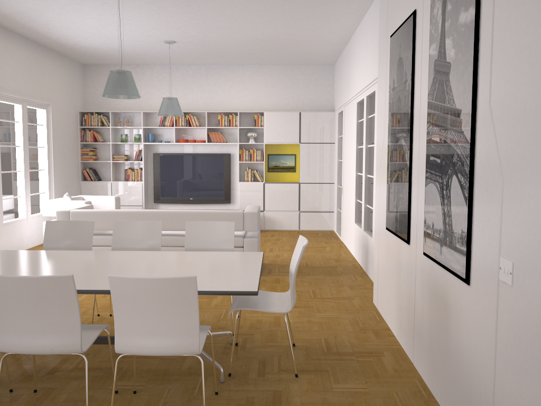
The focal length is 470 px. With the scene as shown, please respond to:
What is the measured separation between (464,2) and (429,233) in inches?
55.9

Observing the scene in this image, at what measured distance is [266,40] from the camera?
25.9 ft

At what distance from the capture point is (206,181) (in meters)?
10.0

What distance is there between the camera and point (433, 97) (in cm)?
305

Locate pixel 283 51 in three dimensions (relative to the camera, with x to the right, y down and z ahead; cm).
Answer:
(25, -263, 871)

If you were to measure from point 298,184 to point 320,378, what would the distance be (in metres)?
6.66

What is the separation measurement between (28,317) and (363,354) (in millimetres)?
2424

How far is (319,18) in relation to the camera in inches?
261

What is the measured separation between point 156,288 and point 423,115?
2.16m

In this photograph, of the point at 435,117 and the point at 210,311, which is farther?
the point at 210,311

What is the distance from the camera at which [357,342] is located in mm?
3935

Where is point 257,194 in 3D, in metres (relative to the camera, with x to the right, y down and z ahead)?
(-0.28, 0.03, 9.82)

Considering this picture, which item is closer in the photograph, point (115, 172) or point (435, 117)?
point (435, 117)

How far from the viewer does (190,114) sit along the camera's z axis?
9.81 m

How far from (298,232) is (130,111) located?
175 inches

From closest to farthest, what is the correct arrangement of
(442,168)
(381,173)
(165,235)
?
(442,168) < (381,173) < (165,235)

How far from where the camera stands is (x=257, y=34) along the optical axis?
7.51m

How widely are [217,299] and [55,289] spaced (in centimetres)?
274

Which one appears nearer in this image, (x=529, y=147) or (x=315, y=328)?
(x=529, y=147)

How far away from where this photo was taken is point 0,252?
403 cm

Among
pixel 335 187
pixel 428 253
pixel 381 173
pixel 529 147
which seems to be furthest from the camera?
pixel 335 187

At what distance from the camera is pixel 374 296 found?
4946 millimetres

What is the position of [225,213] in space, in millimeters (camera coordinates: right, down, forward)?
(-580, 265, 6017)
